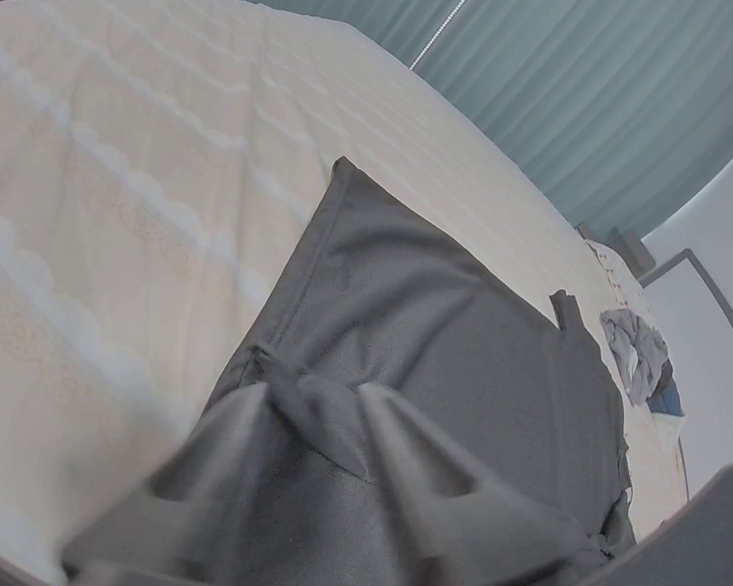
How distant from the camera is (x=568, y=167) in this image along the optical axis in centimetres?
141.8

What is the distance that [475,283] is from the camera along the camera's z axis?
30.9 centimetres

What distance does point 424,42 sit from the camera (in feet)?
3.721

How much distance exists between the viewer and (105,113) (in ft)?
0.413

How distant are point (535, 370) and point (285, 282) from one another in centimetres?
25.9

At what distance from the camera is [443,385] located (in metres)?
0.210

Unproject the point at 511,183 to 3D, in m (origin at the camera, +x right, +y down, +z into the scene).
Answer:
(0.413, -0.286, 0.786)

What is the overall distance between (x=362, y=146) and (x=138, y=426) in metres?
0.324

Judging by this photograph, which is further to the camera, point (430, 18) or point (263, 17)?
point (430, 18)

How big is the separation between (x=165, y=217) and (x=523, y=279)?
1.460ft

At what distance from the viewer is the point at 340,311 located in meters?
0.178

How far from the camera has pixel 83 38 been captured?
0.420 feet

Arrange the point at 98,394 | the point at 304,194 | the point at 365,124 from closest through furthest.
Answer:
the point at 98,394, the point at 304,194, the point at 365,124

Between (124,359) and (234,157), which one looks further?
(234,157)

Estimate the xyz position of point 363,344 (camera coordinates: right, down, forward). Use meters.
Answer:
(-0.001, 0.030, 0.178)

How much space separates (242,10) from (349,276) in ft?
1.786

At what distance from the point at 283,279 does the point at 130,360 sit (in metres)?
0.089

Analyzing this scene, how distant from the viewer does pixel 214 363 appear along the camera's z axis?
122mm

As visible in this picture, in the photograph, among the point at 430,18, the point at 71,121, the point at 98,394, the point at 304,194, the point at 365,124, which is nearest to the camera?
the point at 98,394

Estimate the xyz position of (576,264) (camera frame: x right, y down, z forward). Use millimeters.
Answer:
(610, -59, 810)

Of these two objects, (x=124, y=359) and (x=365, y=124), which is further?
(x=365, y=124)

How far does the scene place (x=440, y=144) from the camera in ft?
1.756
